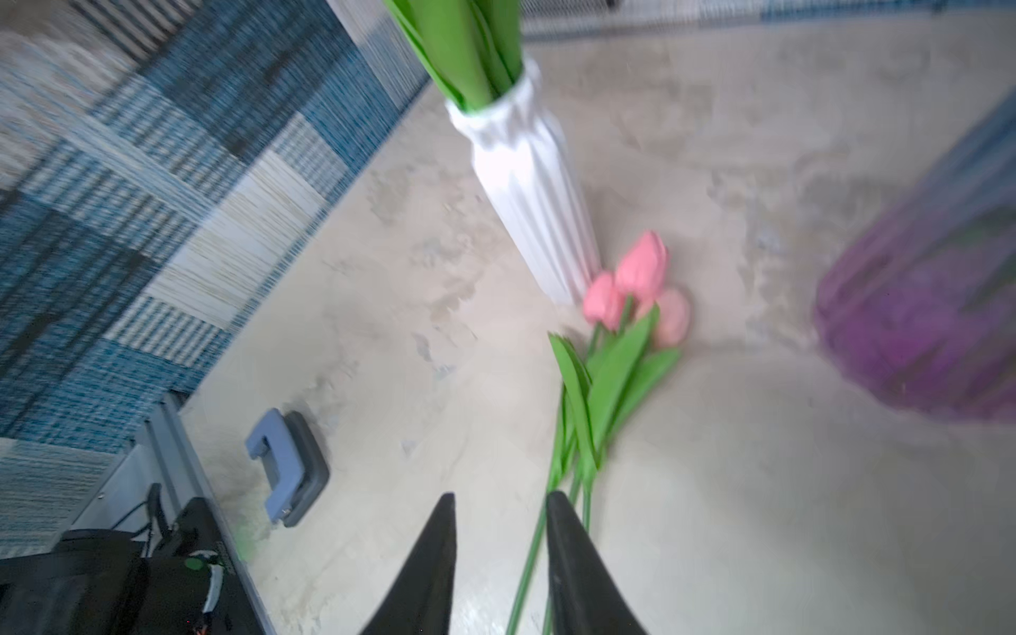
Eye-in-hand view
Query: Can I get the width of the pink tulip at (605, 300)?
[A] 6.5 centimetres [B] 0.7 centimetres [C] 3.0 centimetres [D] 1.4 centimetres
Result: [C]
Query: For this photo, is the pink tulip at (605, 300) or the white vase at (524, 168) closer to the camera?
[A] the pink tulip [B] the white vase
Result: [B]
